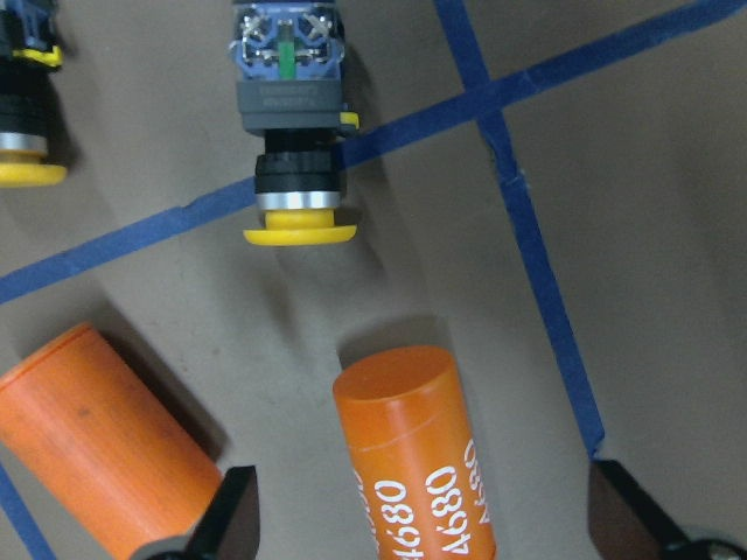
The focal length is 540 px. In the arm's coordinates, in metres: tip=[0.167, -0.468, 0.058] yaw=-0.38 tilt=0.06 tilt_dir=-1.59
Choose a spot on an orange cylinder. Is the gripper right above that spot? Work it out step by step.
Orange cylinder: at (400, 401)
Going straight down, the gripper lands at: (412, 440)
Error right in the image ≈ -0.004 m
Error up in the image ≈ 0.013 m
Image right, in the arm's axes = (cos(yaw), sin(yaw)) = (cos(-0.38), sin(-0.38)) = (0.929, -0.371)
Image up, in the arm's axes = (-sin(yaw), cos(yaw)) = (0.371, 0.929)
Move = error right * image right + error up * image up = -0.004 * (0.929, -0.371) + 0.013 * (0.371, 0.929) = (0.001, 0.014) m
Target = tip + move = (0.167, -0.468) + (0.001, 0.014) = (0.168, -0.454) m
Distance to move = sqrt(0.001^2 + 0.014^2) = 0.014 m
Lined up (within 0.02 m)? 0.014 < 0.02, so yes
